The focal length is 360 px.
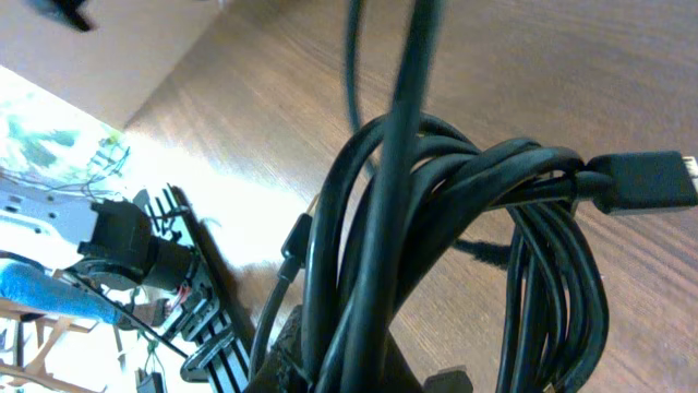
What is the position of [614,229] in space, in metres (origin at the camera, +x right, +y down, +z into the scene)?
(0.219, 0.027, 0.286)

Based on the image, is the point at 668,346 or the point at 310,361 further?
the point at 668,346

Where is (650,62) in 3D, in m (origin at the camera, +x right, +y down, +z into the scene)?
(0.282, -0.124, 0.325)

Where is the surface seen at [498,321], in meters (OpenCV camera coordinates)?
(0.130, 0.107, 0.300)

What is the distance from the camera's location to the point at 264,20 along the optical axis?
725 mm

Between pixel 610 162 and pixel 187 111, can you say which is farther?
pixel 187 111

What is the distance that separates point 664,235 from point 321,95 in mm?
430

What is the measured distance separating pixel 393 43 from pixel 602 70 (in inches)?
10.41

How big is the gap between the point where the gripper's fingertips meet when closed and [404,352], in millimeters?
264

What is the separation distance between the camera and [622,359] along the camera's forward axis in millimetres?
252

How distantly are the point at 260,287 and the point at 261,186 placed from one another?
15.1 cm

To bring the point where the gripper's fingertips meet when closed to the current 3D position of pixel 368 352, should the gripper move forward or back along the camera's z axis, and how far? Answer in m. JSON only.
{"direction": "back", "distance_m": 0.037}

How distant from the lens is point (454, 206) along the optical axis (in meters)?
0.08

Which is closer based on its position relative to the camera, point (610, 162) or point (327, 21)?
point (610, 162)

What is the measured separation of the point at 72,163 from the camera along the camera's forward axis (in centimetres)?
225.4

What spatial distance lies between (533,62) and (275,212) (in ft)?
1.18

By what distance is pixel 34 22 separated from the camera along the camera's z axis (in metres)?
0.67

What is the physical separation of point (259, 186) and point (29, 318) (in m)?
1.85

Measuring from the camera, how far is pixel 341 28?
583 mm

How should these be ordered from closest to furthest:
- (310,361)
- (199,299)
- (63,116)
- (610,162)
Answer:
(310,361) → (610,162) → (199,299) → (63,116)

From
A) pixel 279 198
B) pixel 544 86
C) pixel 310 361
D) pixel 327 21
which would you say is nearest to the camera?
pixel 310 361

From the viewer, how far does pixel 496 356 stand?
0.29 metres

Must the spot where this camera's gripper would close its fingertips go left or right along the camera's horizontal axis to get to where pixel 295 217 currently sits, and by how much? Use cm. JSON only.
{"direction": "left", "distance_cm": 6.6}

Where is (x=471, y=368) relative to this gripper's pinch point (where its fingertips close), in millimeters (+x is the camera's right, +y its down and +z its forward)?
(106, 110, 202)

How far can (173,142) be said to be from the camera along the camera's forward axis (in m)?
0.70

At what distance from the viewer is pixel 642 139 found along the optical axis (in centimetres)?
30.3

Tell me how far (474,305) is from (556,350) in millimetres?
198
